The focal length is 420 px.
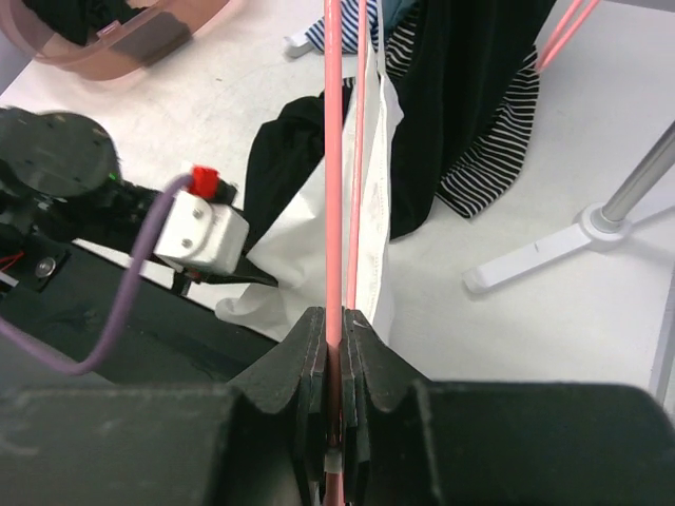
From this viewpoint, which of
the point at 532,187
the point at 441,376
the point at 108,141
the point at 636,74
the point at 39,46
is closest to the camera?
the point at 108,141

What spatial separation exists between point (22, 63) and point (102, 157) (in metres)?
0.770

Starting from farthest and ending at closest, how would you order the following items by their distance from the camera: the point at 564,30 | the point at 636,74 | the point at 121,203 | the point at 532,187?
1. the point at 564,30
2. the point at 636,74
3. the point at 532,187
4. the point at 121,203

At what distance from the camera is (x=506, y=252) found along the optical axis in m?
0.521

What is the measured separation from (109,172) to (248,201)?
0.341 m

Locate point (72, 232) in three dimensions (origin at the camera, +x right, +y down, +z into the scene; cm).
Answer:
(-19.1, -1.4, 29.9)

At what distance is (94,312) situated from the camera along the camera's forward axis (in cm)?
56.3

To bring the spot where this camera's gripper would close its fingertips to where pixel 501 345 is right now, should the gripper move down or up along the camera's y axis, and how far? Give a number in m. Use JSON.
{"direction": "down", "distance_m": 0.090}

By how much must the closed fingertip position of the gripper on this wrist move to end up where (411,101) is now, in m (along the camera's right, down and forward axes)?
(0.083, -0.175, 0.282)

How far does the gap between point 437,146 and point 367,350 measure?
0.412 meters

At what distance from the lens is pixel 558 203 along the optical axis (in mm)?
536

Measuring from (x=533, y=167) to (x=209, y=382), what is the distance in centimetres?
50.7

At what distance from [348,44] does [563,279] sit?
1.559 ft

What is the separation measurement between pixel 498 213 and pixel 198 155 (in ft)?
1.467

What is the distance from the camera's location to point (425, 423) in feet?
0.105

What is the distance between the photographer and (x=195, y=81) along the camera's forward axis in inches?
27.62

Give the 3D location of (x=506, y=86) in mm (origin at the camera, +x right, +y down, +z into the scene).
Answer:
(201, -194, 484)

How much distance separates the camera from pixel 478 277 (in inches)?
19.43

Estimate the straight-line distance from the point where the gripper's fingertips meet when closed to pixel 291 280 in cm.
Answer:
24.3

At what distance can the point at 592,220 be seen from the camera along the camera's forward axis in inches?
19.34

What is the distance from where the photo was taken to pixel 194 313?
1.787 ft

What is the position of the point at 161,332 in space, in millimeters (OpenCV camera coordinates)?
(-226, 106, 539)

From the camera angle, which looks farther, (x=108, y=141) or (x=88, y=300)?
(x=88, y=300)

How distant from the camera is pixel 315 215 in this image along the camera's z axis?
366 mm

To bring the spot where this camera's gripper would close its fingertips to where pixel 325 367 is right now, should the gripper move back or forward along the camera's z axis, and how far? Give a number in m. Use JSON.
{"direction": "back", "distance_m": 0.053}

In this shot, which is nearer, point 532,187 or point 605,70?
point 532,187

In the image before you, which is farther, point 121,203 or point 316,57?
point 316,57
